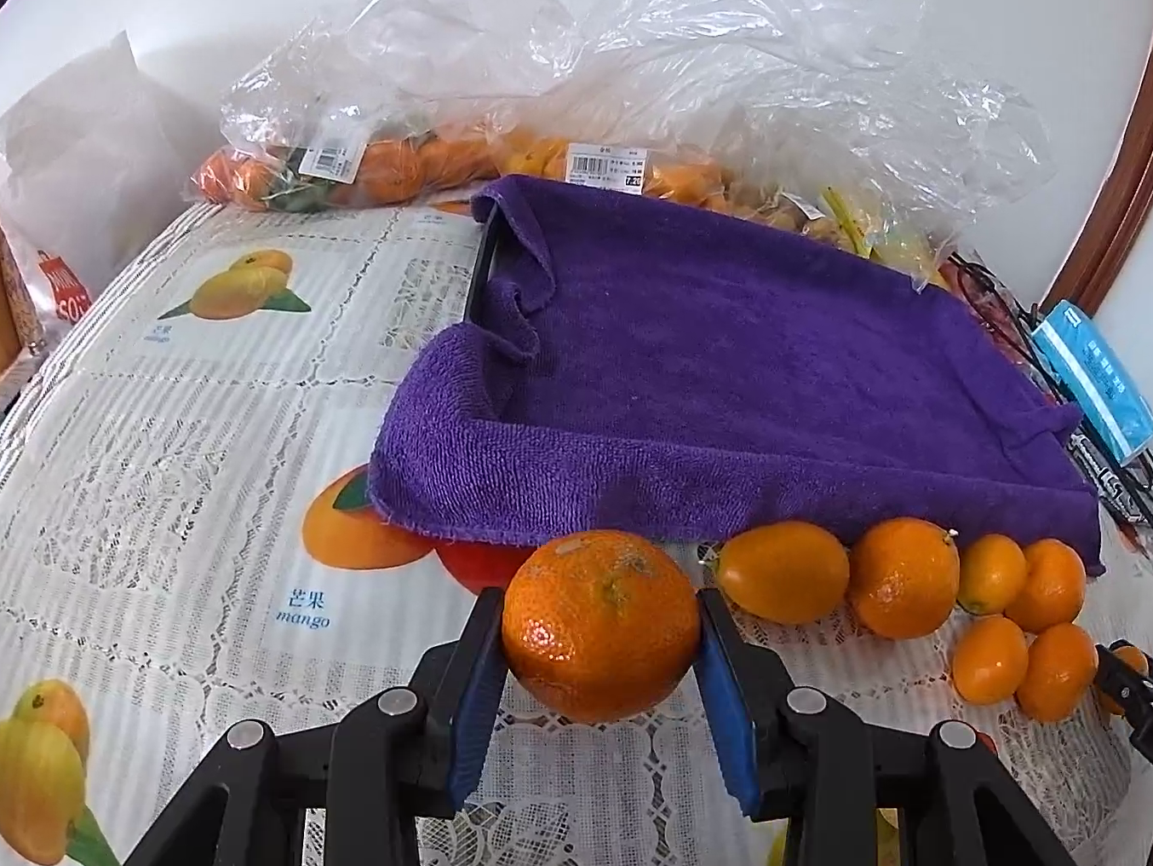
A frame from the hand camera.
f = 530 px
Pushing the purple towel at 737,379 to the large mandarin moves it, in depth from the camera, closer
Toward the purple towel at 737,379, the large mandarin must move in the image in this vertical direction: up.
